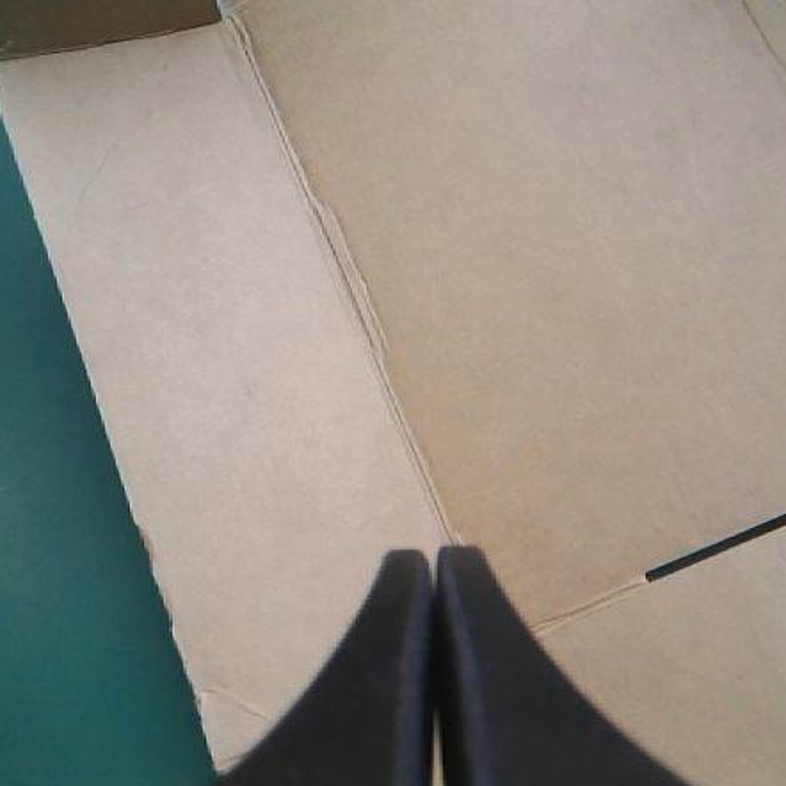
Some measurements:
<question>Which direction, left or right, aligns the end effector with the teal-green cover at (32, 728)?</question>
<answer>Left.</answer>
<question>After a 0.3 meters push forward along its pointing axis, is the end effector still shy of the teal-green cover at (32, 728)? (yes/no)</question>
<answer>No.</answer>
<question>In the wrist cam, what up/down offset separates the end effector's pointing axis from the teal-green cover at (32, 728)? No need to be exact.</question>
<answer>Down by 0.15 meters.</answer>
